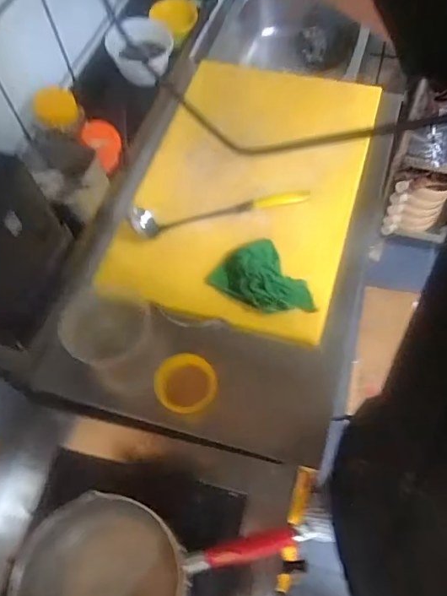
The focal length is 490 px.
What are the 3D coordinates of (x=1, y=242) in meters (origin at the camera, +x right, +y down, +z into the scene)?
(-0.280, -0.069, 0.637)

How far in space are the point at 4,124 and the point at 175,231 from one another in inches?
12.68

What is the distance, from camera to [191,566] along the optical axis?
1.869ft

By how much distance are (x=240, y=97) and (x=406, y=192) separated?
633 millimetres

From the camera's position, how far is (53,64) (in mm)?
822

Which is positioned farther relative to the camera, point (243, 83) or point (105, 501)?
point (243, 83)

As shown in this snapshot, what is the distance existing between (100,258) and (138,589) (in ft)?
1.645

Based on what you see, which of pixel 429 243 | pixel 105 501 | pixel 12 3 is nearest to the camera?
pixel 105 501

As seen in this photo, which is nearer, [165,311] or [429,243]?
[165,311]

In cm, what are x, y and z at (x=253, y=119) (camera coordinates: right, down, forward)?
(6.2, -36.1, 101.5)

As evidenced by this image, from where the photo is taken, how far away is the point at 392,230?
1.526m

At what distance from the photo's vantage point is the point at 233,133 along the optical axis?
3.304 ft

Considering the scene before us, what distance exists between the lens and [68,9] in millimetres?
955

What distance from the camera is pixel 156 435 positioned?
0.734 meters

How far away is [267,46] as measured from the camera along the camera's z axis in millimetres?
1399

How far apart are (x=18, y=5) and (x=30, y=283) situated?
0.395 meters

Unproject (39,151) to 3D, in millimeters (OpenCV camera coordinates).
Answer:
(-277, -220, 764)

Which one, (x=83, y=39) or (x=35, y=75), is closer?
(x=35, y=75)

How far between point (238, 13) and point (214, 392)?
1019 mm

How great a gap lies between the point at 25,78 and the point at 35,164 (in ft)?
0.554

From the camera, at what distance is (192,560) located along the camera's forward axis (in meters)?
0.571

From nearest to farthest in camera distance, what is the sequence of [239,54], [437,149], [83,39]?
[83,39]
[437,149]
[239,54]

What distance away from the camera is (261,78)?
102.5 centimetres
